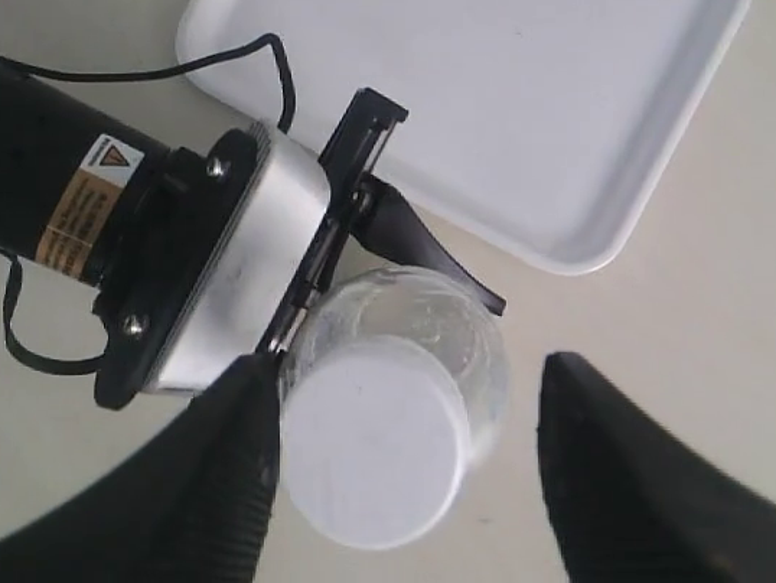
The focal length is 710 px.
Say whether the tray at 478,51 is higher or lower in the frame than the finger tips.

higher

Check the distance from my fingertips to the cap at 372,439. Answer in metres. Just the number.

0.027

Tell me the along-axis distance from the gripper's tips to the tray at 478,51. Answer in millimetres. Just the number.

286

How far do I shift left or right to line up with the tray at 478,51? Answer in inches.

right: 1.6

